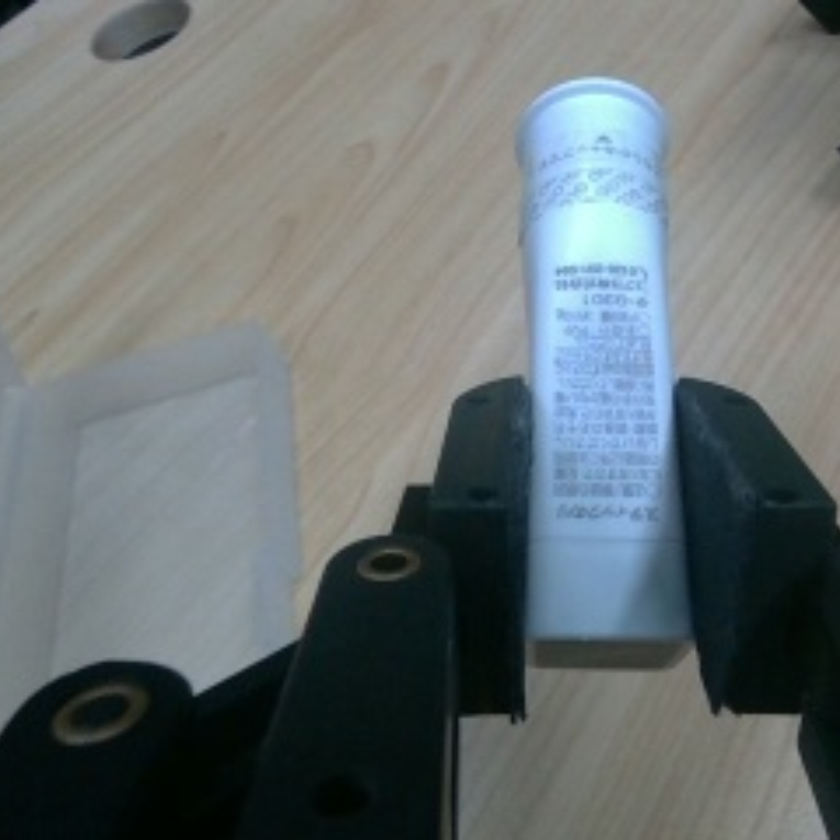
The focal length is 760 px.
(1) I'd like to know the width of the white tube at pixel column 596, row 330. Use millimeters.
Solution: 19
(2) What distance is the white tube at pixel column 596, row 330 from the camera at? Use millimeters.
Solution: 104
